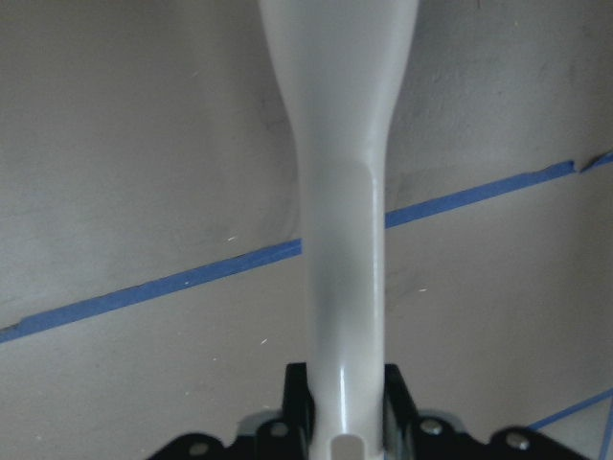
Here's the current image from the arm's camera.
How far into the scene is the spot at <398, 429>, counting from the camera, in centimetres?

12.3 cm

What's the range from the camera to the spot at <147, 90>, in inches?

7.5 in

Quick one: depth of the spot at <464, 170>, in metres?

0.259 m

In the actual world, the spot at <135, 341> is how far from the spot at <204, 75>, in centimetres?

14.1 cm

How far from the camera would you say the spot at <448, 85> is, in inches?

9.2 in

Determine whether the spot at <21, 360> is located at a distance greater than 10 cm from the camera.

yes

